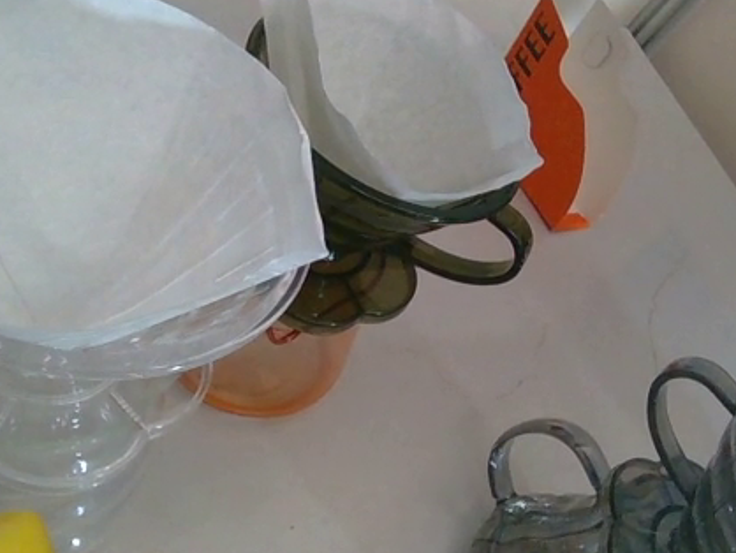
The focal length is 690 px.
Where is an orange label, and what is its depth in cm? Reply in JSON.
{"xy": [539, 48], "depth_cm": 50.7}
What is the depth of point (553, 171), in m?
0.527
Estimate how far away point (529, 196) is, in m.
0.553
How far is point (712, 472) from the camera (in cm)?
23.4
